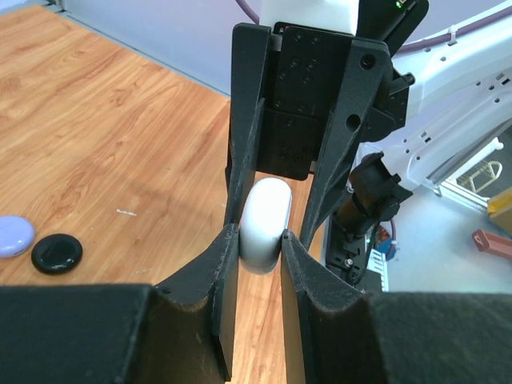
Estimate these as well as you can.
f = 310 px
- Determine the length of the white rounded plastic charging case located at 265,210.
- Approximately 4.6 centimetres
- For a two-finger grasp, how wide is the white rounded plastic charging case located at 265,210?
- Approximately 2.0 centimetres
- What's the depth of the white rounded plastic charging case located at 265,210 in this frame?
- Approximately 14.1 centimetres
